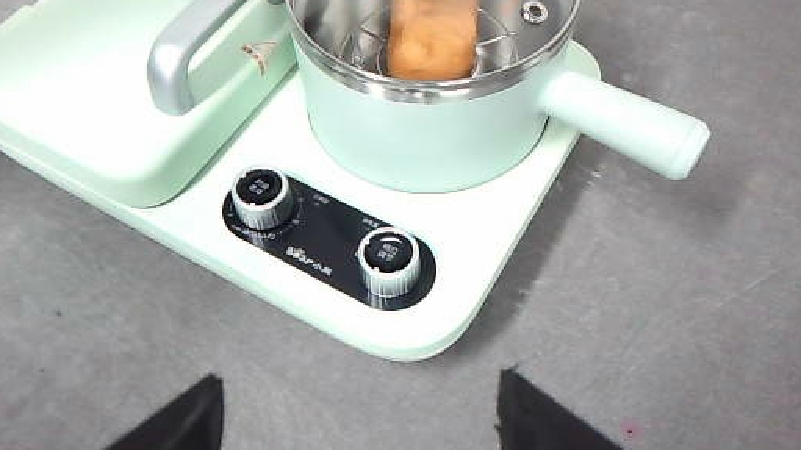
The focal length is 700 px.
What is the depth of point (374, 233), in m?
0.380
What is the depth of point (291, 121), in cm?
45.1
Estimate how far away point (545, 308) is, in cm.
43.2
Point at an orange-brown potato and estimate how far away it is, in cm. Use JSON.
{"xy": [432, 19], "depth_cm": 37.3}
